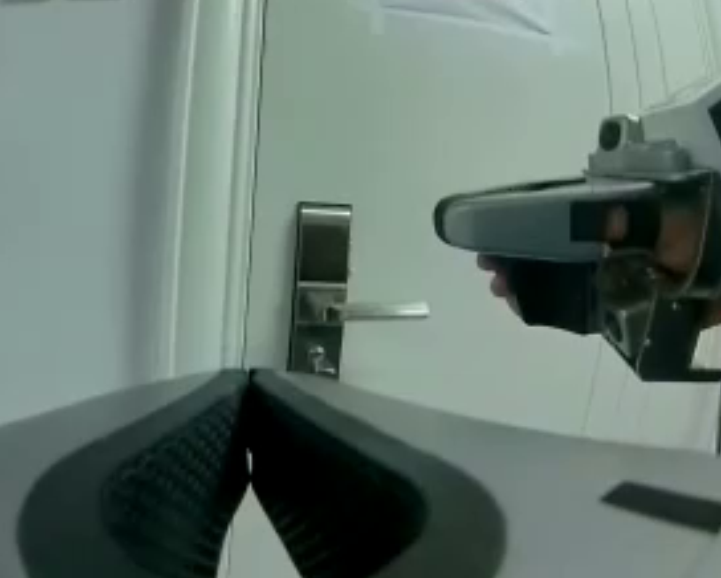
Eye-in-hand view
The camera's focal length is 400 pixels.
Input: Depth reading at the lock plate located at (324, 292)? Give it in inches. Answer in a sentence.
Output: The depth is 20.9 inches.
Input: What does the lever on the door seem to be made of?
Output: metal
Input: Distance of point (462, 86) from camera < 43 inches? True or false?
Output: True.
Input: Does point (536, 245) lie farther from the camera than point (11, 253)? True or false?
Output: False.
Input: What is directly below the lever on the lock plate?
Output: the keyhole
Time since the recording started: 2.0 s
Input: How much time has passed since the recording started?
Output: 2.0 s
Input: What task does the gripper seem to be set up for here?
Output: opening a door
